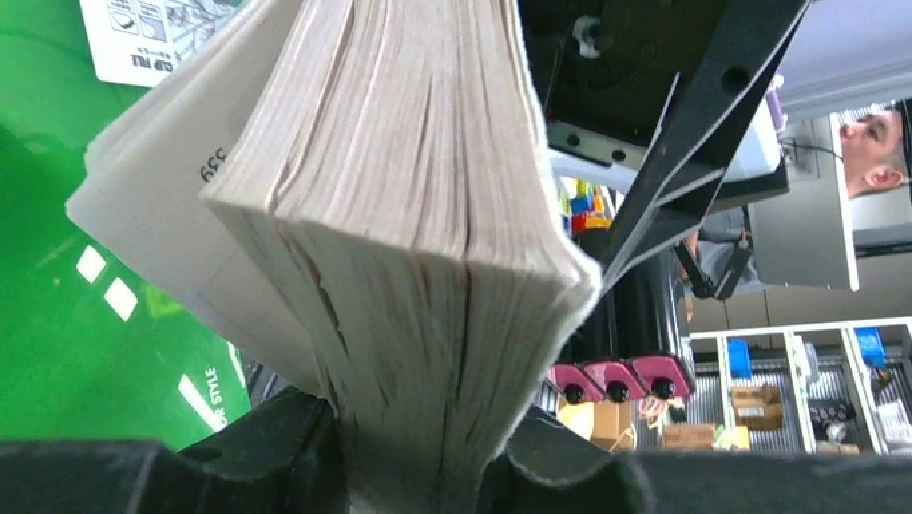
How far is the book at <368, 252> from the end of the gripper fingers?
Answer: 3.2 in.
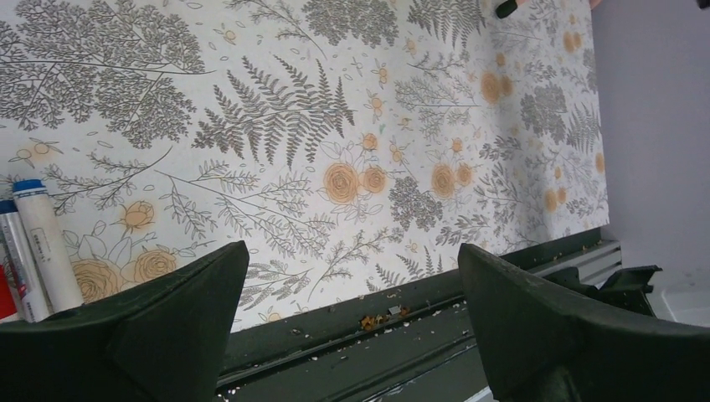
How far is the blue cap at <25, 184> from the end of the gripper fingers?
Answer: 8.0 in.
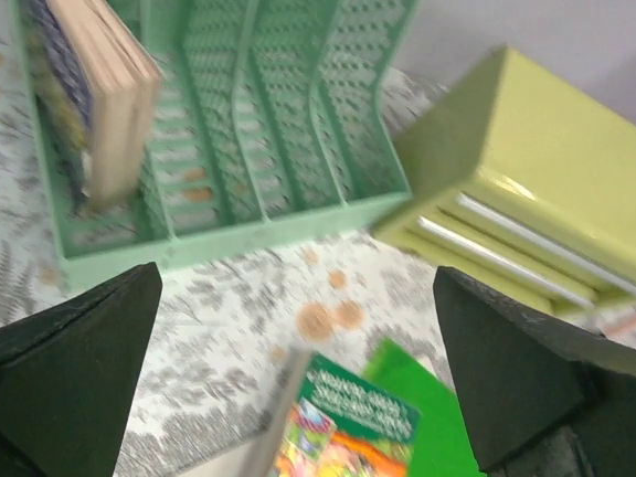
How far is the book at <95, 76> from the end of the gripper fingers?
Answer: 7.7 in.
